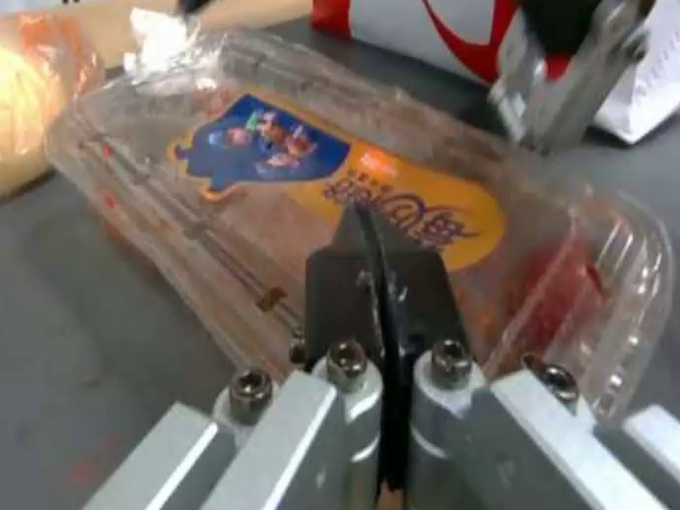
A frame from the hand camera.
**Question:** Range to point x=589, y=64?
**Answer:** 13.3 cm.

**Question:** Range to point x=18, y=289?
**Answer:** 17.2 cm.

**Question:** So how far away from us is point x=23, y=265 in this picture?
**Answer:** 18.2 cm.

